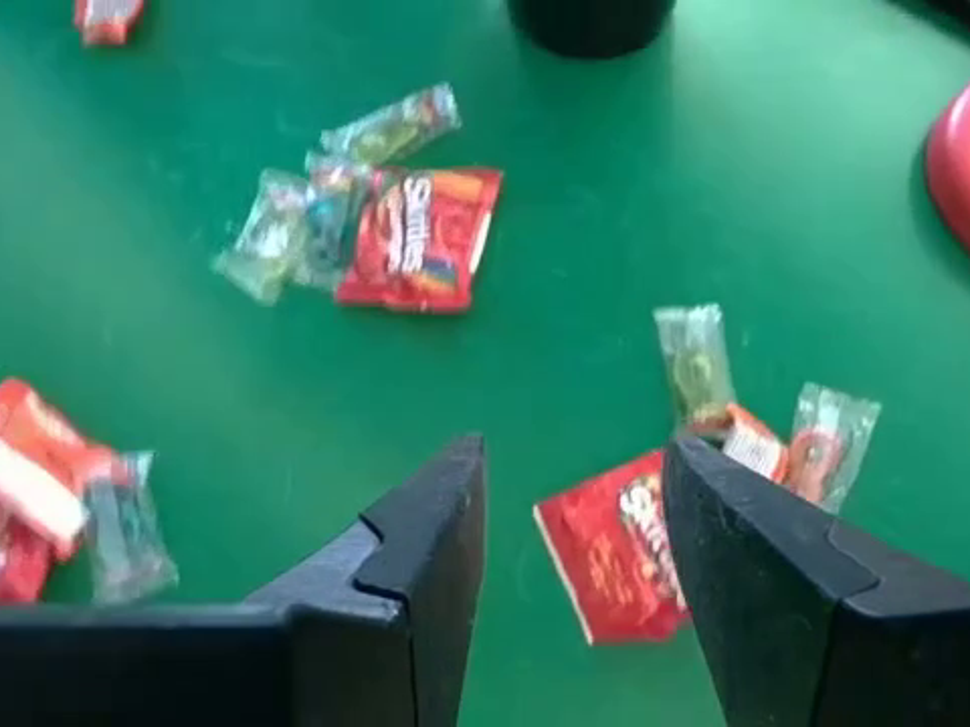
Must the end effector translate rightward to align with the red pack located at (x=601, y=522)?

yes

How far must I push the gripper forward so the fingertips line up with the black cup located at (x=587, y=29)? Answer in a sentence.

In the gripper's forward direction, the gap from the tips to the black cup located at (x=587, y=29) measures 34.1 cm.

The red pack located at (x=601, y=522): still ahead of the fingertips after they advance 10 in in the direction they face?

no

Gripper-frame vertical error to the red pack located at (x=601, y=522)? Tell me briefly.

It's 13.1 cm down.

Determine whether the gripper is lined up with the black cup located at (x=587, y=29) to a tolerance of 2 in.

no

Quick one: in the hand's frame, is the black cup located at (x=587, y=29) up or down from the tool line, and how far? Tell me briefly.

You'd move 10.2 cm up.

